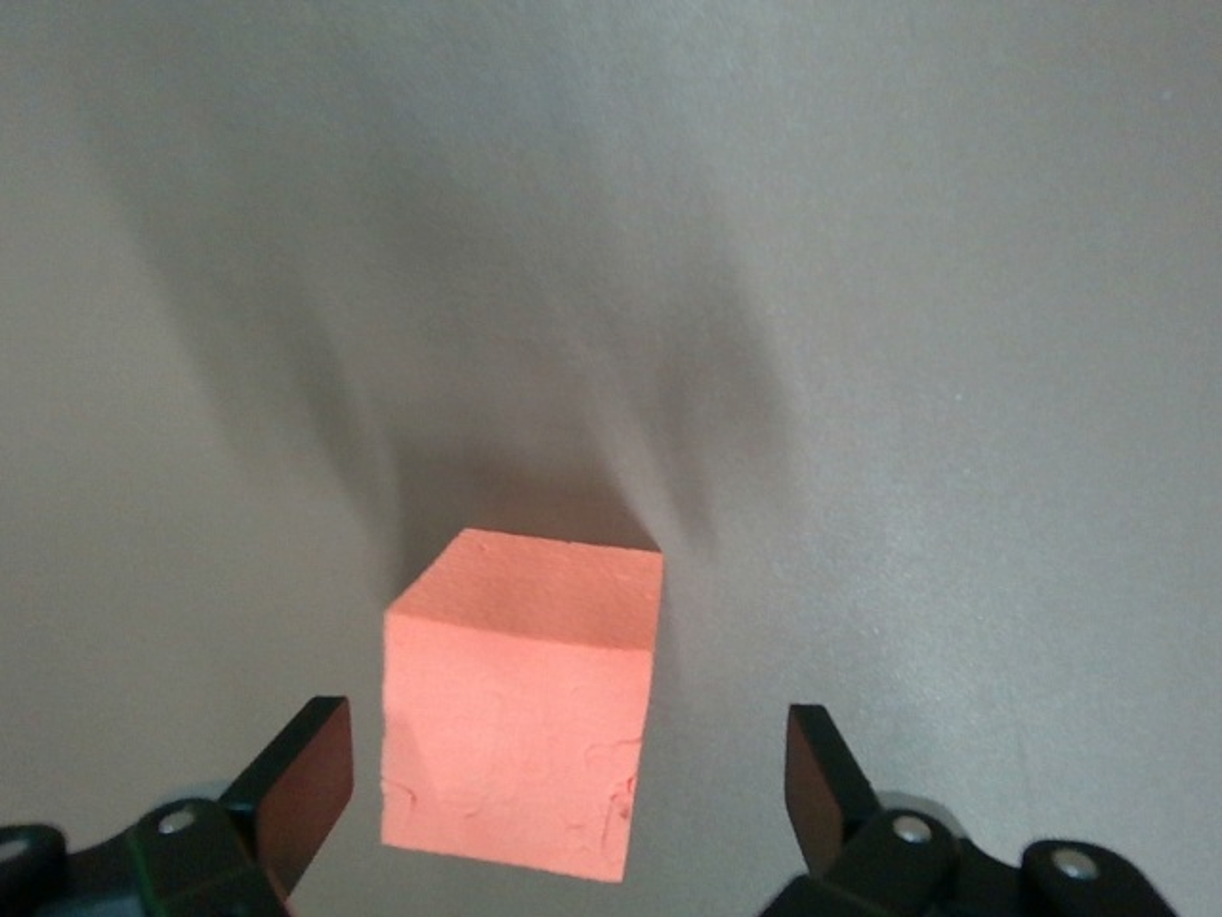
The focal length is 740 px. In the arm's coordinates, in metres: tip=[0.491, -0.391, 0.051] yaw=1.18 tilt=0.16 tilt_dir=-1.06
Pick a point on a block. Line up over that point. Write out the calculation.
Block: at (520, 705)
Where the gripper would land: (570, 746)
Error right in the picture ≈ -0.010 m
Error up in the picture ≈ 0.012 m
Picture right, in the arm's axes = (cos(yaw), sin(yaw)) = (cos(1.18), sin(1.18)) = (0.381, 0.925)
Picture up, in the arm's axes = (-sin(yaw), cos(yaw)) = (-0.925, 0.381)
Move = error right * picture right + error up * picture up = -0.010 * (0.381, 0.925) + 0.012 * (-0.925, 0.381) = (-0.015, -0.005) m
Goal = tip + move = (0.491, -0.391) + (-0.015, -0.005) = (0.476, -0.396) m
Length of the move = sqrt((-0.015)^2 + (-0.005)^2) = 0.016 m
Lined up before the move (within 0.02 m)? 0.016 < 0.02, so yes
